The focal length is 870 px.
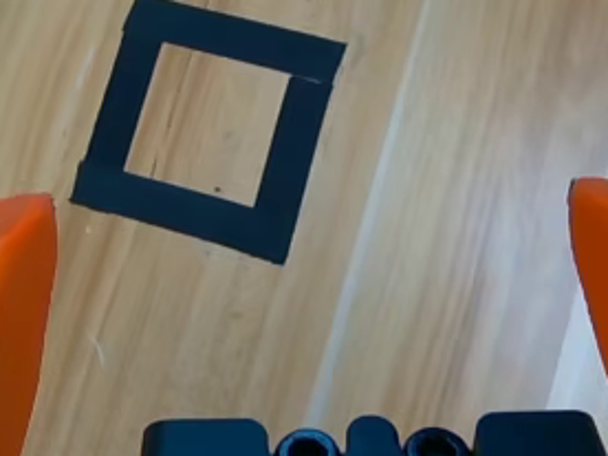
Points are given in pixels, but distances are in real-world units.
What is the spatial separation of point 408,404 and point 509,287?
6.4 centimetres

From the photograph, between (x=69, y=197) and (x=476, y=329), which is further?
(x=69, y=197)

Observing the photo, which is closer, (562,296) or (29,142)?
(562,296)

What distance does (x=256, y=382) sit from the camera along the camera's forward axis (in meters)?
0.374

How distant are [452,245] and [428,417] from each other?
0.234 feet

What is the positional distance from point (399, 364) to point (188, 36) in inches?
6.85

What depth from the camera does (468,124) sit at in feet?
1.225

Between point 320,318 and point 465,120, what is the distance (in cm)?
10.5

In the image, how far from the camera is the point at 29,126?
0.399 m

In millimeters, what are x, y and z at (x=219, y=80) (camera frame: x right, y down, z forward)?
(-39, -67, 389)

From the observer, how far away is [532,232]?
1.199ft

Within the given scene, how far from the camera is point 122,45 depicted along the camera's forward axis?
0.397m

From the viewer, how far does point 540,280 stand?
363mm

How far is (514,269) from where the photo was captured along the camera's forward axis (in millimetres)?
365

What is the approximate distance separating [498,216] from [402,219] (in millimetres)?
40

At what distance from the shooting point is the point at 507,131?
371 millimetres

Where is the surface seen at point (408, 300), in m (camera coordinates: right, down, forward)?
(0.044, 0.030, 0.369)

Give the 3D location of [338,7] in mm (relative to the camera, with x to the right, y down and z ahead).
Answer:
(15, -99, 386)

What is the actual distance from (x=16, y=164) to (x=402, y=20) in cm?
18.9

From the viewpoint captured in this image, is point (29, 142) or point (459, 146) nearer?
point (459, 146)

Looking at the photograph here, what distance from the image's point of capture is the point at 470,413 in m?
0.362
